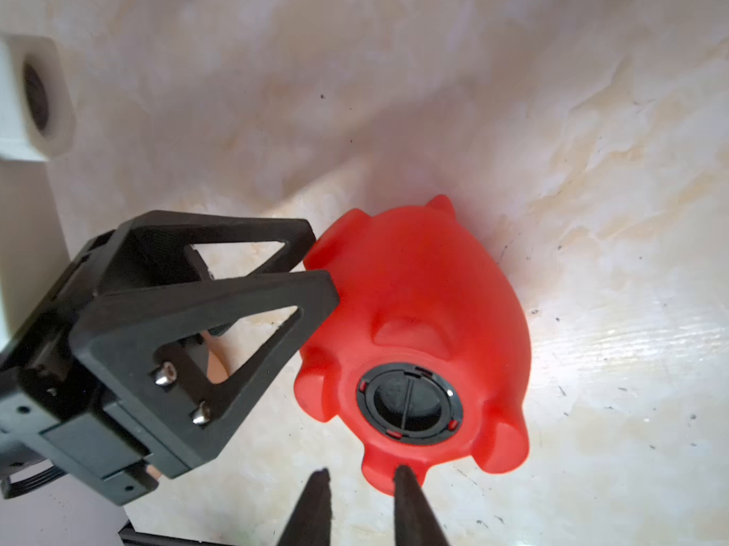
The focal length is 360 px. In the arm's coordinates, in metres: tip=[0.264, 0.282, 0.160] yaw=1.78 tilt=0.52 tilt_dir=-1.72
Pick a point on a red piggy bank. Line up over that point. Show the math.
Red piggy bank: pixel (417, 360)
Where the gripper would land: (427, 388)
Error right in the picture ≈ -0.003 m
Error up in the picture ≈ 0.014 m
Picture right, in the arm's axes = (cos(yaw), sin(yaw)) = (cos(1.78), sin(1.78)) = (-0.208, 0.978)
Picture up, in the arm's axes = (-sin(yaw), cos(yaw)) = (-0.978, -0.208)
Move = error right · picture right + error up · picture up = -0.003 · (-0.208, 0.978) + 0.014 · (-0.978, -0.208) = (-0.013, -0.006) m
New position = tip + move = (0.264, 0.282) + (-0.013, -0.006) = (0.251, 0.276) m
Length of the move = √((-0.013)² + (-0.006)²) = 0.014 m
Lined up before moving (within 0.02 m)? 0.014 < 0.02, so yes
